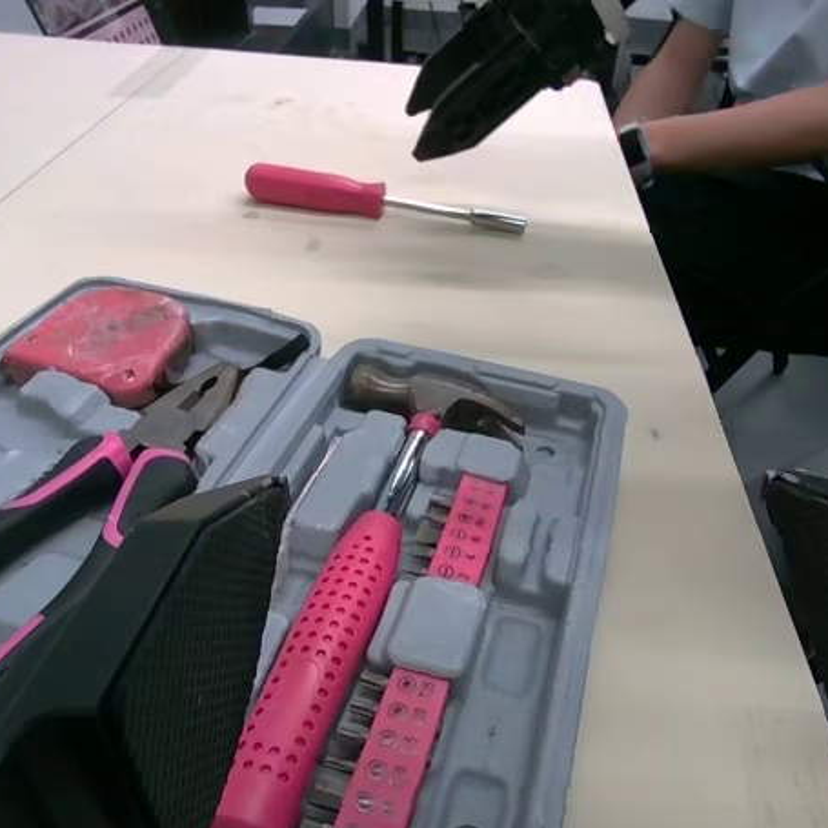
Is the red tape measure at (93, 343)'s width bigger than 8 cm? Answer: Nope
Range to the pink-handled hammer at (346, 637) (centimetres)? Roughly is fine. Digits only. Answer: 20
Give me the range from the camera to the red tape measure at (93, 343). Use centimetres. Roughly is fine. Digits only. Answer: 28
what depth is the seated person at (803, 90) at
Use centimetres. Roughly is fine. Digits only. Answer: 81
